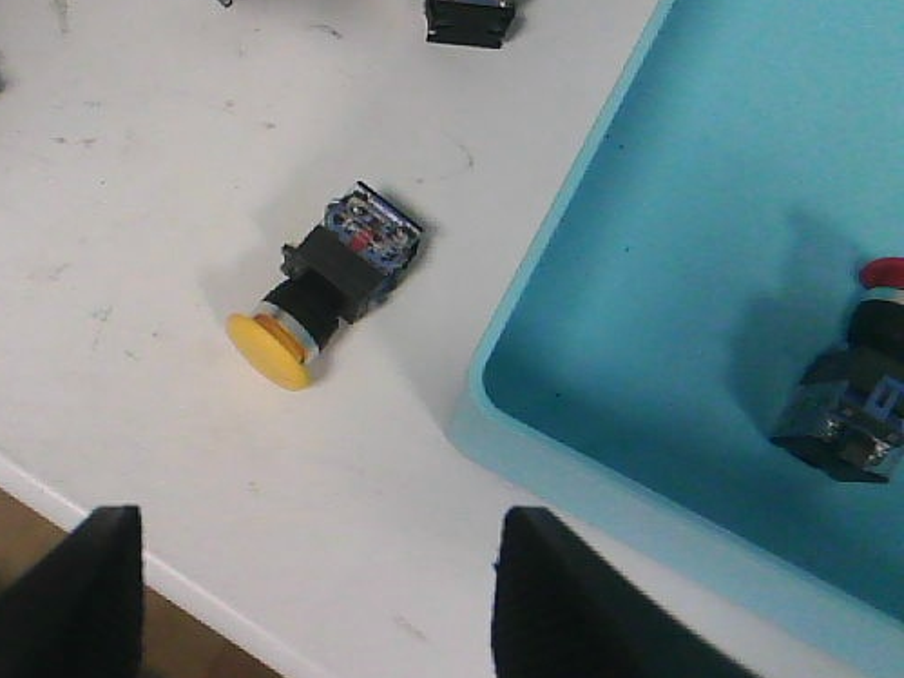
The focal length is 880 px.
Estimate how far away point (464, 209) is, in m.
0.374
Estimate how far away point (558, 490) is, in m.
0.299
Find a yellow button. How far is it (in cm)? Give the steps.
Location: (274, 358)
Edge pixels: (228, 321), (310, 382)
Size in the image = √((310 − 228)² + (382 − 321)²) = 102 px
Physical size ≈ 3.8 cm
Distance = focal length × physical size ÷ size in the image = 880 × 3.8 ÷ 102 = 32.8 cm
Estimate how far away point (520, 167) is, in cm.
38.0
